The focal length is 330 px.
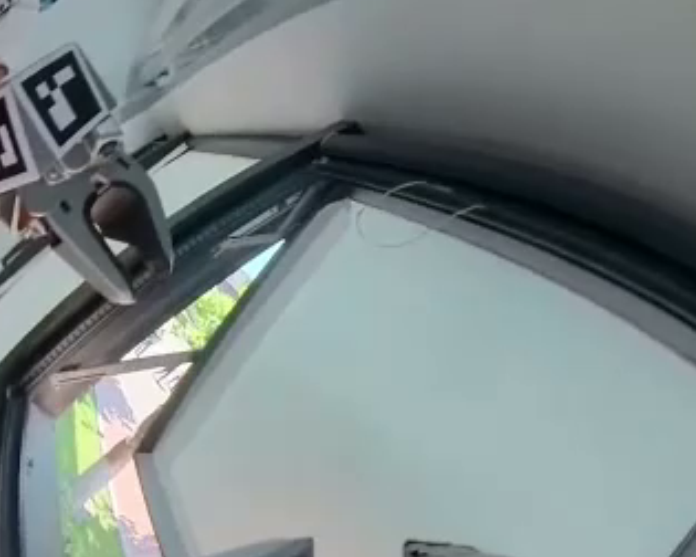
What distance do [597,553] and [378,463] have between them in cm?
28.1

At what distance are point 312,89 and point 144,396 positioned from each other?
2.632ft

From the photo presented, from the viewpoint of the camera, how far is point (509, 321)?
41.8 cm

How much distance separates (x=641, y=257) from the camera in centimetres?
27.5

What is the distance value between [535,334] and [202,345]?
0.62 m

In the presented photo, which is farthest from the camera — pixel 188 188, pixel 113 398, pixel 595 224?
pixel 188 188

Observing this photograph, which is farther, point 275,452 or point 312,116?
point 312,116

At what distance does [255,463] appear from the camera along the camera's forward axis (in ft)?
1.58

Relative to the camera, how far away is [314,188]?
0.70 m

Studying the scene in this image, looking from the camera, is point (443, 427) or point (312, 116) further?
point (312, 116)

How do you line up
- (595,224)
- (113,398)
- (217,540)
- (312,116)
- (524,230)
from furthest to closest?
1. (312,116)
2. (113,398)
3. (217,540)
4. (524,230)
5. (595,224)

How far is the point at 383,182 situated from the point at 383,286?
0.17 meters

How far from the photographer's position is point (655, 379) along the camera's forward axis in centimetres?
28.4

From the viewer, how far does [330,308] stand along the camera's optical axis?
1.944 feet

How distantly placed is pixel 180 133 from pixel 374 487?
243.9cm

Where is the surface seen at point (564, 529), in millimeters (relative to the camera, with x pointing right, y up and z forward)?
(230, -244, 239)

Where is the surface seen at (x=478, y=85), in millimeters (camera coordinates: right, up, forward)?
(186, 295, 474)

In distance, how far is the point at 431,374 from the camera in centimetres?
42.7

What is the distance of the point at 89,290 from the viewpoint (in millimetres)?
533

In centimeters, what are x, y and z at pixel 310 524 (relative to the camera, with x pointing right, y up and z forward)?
(-5.6, -33.5, 37.3)

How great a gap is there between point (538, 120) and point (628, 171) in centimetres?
13.8

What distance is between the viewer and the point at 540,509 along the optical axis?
0.27 m
